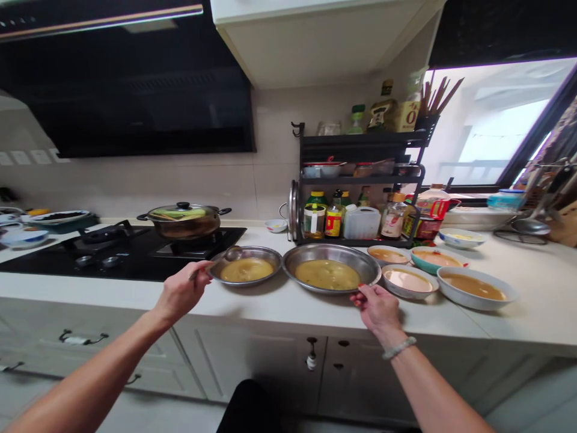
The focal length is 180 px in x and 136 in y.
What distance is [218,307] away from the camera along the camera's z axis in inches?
16.72

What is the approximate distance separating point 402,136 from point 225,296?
0.888 m

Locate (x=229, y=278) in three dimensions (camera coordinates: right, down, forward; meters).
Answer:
(-0.166, 0.230, 0.509)

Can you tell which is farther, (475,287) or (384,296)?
(475,287)

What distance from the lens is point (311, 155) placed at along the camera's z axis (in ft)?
2.166

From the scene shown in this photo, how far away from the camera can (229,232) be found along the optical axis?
2.795ft

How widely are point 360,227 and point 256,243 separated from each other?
1.416 feet

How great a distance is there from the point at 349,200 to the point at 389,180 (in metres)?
0.169

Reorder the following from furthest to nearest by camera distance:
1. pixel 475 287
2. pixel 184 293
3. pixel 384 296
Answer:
pixel 475 287
pixel 384 296
pixel 184 293

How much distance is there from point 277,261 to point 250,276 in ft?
0.318

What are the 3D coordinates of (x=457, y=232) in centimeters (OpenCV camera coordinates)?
(64.8, 8.1, 75.4)

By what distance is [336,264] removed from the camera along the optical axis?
0.586m

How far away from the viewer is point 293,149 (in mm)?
800

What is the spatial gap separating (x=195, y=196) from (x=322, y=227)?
825 millimetres

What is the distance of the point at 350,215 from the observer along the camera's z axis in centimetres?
71.2

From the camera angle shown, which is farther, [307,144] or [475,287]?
[307,144]

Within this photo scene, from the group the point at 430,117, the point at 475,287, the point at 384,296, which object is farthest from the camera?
the point at 430,117

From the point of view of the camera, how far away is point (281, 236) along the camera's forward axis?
84.8 centimetres

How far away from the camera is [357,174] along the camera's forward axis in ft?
2.184

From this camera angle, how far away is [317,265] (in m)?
0.574

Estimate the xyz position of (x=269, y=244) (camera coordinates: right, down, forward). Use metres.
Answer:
(-0.085, 0.158, 0.789)

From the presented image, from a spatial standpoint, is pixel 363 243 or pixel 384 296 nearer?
pixel 384 296

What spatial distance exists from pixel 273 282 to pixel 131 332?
0.995 feet
